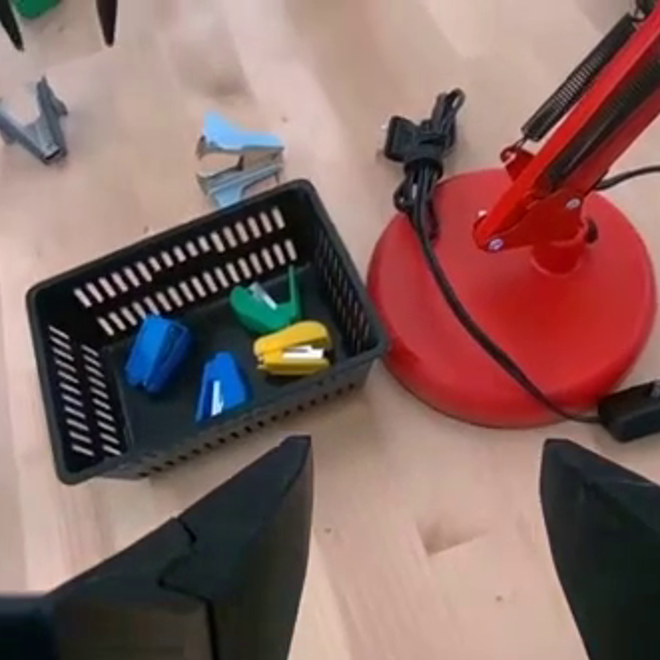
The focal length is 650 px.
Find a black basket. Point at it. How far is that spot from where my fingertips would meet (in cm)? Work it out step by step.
Where the fingertips would meet: pixel (435, 468), depth ~ 10.9 cm
Black basket: pixel (78, 379), depth ~ 32.5 cm
Ahead = object depth - fingertip depth = 32.5 - 10.9 = 21.6 cm
Right of the fingertips ~ -15.8 cm
Down from the fingertips ~ -0.8 cm
Straight-line distance = sqrt(ahead**2 + right**2 + down**2) = sqrt(21.6**2 + (-15.8)**2 + (-0.8)**2) = 26.8 cm
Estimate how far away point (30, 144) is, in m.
0.43
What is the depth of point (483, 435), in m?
0.32
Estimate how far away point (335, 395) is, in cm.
33.5
